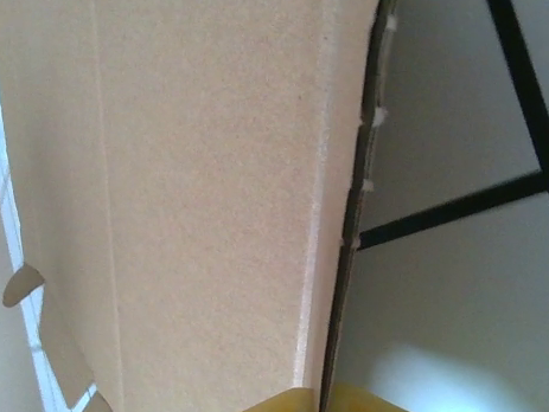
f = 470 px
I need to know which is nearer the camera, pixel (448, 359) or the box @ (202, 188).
pixel (448, 359)

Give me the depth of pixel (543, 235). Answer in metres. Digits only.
0.077

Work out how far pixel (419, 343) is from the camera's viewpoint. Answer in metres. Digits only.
0.101

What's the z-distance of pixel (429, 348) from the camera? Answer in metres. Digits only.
0.099

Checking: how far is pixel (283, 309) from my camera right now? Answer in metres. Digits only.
0.136

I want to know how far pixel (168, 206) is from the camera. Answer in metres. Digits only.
0.190

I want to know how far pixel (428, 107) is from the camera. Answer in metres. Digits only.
0.093

